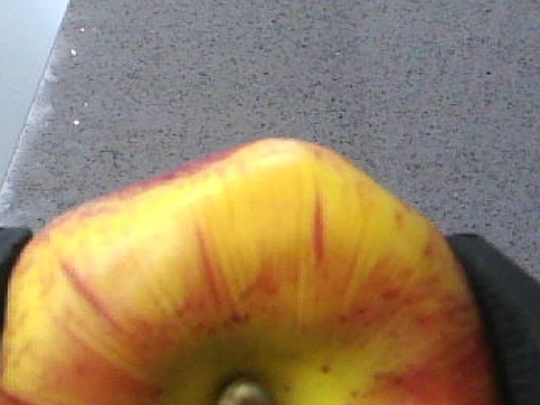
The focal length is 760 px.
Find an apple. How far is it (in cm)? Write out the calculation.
Position in the image: (245, 321)
Opposite edges: (6, 315), (478, 315)
Size in pixels = 478 - 6 = 472 px
True size ≈ 6.0 cm
Depth = focal length × true size / size in pixels = 760 × 6.0 / 472 = 9.7 cm
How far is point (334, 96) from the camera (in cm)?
62.9
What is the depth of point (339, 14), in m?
0.71
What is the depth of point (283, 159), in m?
0.10
